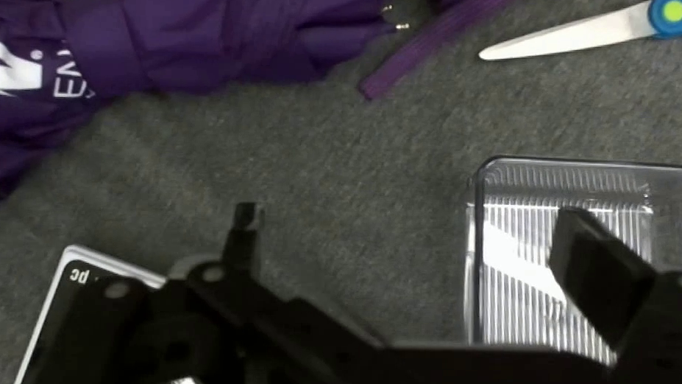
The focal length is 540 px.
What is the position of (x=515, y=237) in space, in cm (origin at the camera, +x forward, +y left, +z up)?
(27.6, -8.7, -2.3)

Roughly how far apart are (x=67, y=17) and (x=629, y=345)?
226 mm

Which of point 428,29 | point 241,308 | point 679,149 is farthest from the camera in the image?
point 679,149

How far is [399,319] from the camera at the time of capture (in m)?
0.27

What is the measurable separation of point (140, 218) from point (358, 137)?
11.6 cm

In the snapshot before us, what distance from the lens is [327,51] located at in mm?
235

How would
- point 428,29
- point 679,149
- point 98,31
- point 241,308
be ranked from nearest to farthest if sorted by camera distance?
point 241,308 → point 98,31 → point 428,29 → point 679,149

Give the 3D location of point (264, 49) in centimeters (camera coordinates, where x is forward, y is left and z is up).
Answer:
(22.1, 3.2, 5.9)

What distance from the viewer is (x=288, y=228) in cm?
27.0

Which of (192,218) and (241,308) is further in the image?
(192,218)

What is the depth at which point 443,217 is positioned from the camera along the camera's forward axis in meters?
0.27

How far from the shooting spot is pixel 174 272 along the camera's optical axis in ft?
0.86

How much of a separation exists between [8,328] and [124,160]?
3.94 inches

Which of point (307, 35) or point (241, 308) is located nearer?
point (241, 308)

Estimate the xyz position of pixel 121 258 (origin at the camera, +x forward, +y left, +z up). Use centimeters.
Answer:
(26.5, 10.9, -3.3)

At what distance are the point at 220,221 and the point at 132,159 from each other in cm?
5.5

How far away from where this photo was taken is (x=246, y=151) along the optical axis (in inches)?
10.59

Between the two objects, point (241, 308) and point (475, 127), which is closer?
point (241, 308)

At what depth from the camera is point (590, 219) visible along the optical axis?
0.494 ft

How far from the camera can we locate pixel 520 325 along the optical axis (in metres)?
0.28

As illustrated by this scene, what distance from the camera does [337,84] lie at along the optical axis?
27.1cm

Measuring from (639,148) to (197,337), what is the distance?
0.25 meters

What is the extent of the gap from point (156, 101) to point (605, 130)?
0.745 feet
